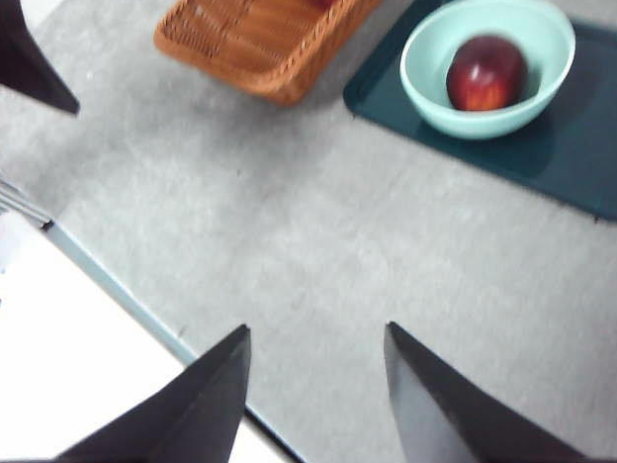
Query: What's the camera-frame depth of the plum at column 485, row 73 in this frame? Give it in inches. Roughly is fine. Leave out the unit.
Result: 13
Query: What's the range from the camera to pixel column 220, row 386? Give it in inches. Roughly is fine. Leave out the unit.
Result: 4
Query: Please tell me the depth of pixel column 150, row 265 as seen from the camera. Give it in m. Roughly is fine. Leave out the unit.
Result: 0.42
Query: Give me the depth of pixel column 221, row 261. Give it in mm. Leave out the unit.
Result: 396
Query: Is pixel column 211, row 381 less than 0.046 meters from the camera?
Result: No.
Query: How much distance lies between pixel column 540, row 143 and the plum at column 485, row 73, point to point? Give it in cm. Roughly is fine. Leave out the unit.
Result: 7
